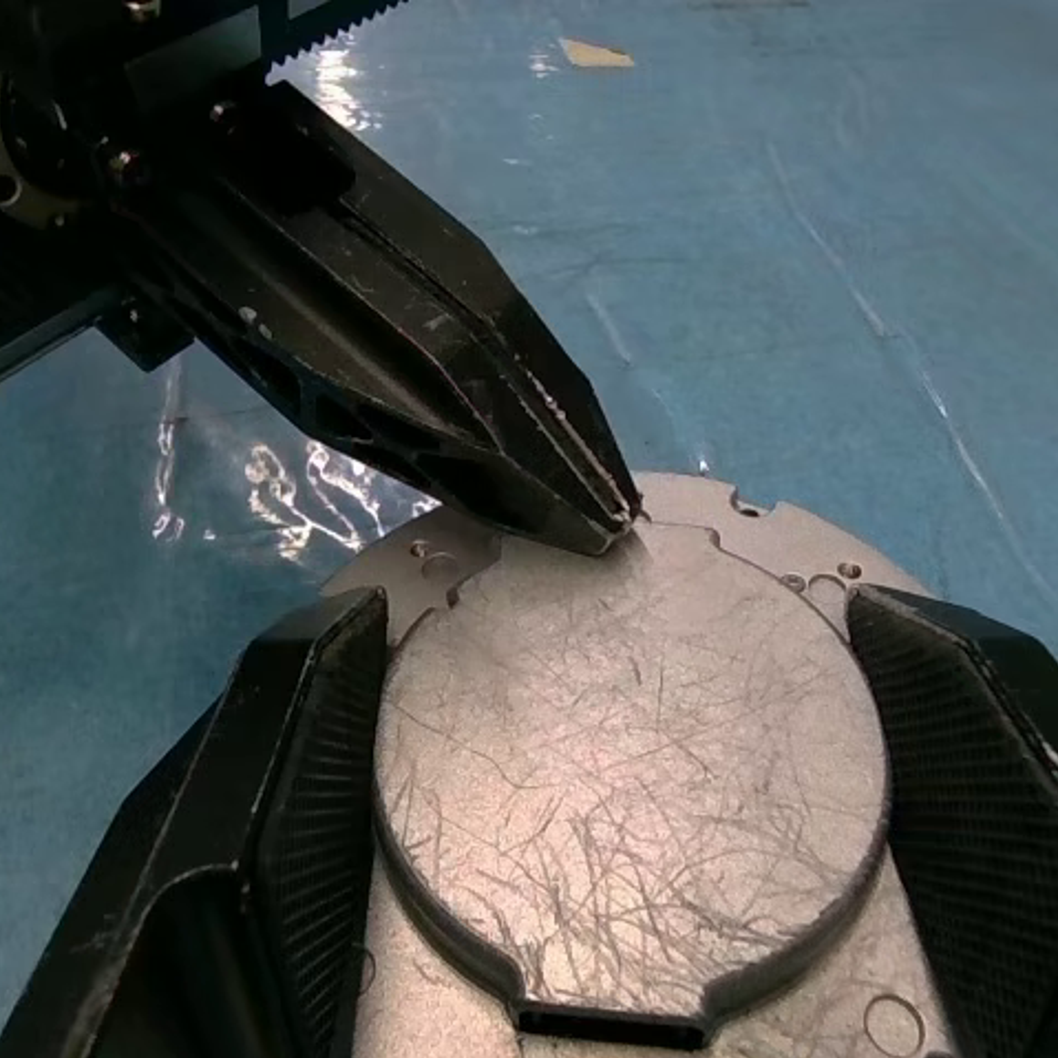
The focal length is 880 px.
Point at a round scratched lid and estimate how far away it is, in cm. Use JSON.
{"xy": [632, 752], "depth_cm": 8.6}
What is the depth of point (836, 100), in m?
0.305
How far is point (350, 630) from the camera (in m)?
0.088
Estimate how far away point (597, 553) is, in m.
0.102
